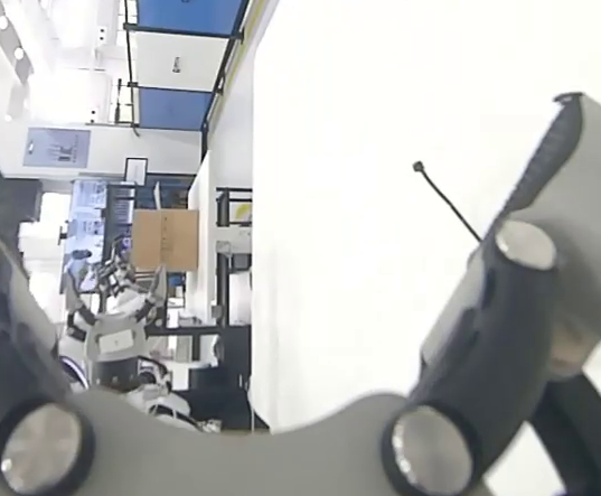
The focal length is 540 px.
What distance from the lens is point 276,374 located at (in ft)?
2.387

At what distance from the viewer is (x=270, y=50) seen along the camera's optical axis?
72.6cm

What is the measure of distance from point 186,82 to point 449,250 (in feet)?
14.157

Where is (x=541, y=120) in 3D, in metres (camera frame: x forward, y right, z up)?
(0.241, 0.115, 0.063)

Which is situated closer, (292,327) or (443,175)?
(443,175)

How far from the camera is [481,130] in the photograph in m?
0.283

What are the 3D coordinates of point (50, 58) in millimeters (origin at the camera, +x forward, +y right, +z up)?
(6321, -3430, 2598)

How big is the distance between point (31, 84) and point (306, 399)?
24.013 feet

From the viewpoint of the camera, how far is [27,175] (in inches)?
181.74

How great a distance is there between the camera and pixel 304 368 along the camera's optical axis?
0.608 m

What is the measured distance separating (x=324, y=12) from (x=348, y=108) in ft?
0.404

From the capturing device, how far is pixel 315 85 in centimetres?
54.2

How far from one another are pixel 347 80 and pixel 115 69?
7008 millimetres

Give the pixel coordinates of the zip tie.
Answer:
[453,208]

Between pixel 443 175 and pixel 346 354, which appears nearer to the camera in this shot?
pixel 443 175

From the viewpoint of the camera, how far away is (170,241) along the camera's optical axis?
2.052 metres

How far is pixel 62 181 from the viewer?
4.913 meters

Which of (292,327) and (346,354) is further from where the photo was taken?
(292,327)
